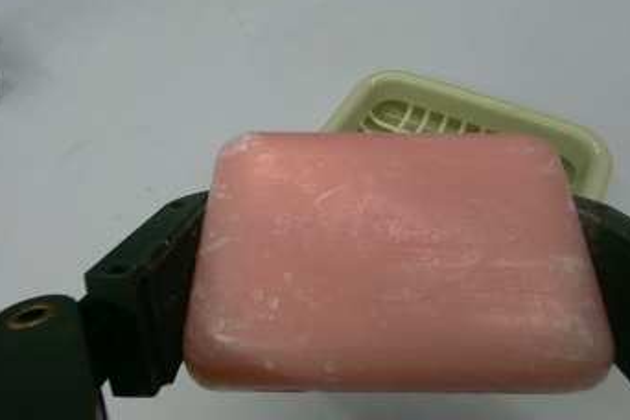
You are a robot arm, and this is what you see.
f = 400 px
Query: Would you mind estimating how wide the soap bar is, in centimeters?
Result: Width-wise, the soap bar comes in at 4.9 centimetres.
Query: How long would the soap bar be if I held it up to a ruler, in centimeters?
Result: The span of the soap bar along its longest direction is 7.1 centimetres.
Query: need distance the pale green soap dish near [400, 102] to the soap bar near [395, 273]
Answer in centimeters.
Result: The actual distance between the pale green soap dish near [400, 102] and the soap bar near [395, 273] is close to 15.8 centimetres.
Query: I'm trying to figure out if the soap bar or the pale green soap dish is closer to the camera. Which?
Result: Of the pale green soap dish and the soap bar, the one nearer the lens is the soap bar.
